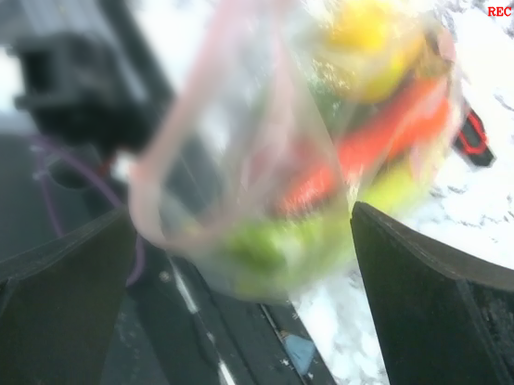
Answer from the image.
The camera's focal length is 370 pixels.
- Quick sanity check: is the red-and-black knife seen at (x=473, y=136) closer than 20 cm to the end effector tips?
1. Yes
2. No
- 2
